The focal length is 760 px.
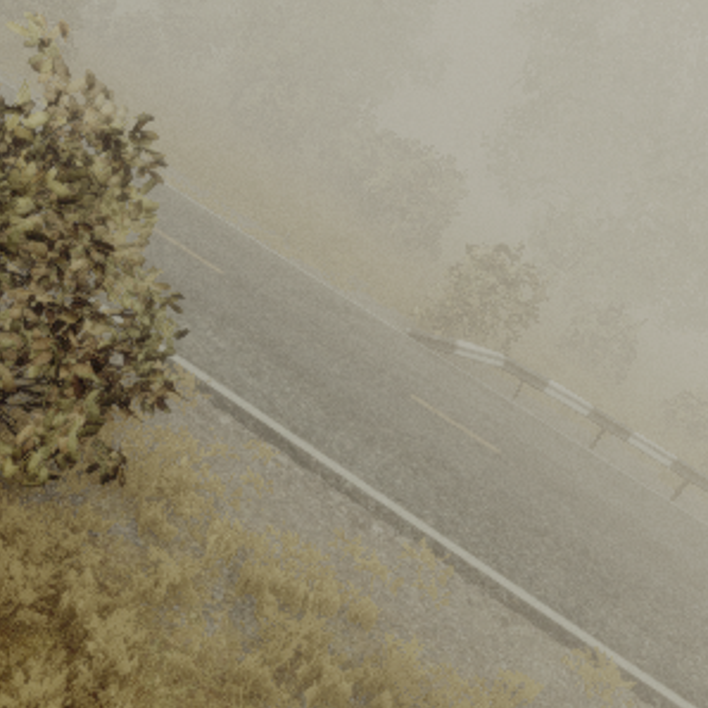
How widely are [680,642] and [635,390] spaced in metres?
15.1

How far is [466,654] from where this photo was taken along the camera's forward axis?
808cm

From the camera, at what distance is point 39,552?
19.2 ft

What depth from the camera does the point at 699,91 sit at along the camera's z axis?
28514mm

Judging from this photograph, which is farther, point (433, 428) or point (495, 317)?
point (495, 317)

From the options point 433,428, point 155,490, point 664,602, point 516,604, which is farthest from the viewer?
point 433,428

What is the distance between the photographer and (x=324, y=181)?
2988cm

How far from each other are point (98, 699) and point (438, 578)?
440 centimetres

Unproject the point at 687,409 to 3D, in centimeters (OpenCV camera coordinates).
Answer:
(930, 154, 2155)

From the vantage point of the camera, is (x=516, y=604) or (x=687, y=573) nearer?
(x=516, y=604)

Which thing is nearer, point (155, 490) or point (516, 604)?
point (155, 490)

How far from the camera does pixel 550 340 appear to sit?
23.4 metres

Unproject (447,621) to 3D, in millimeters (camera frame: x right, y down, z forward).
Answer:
(1020, 2927, 8435)

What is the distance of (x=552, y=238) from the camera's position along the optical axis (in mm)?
26906

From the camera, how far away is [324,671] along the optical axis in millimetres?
6474

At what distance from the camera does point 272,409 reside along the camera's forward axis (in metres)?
10.3

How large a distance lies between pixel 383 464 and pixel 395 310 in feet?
28.9

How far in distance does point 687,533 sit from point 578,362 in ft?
31.7

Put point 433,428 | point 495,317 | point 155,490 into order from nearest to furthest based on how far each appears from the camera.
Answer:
point 155,490, point 433,428, point 495,317

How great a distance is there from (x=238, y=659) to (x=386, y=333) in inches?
394

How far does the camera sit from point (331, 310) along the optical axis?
15.3 metres

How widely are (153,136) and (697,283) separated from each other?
2337 cm
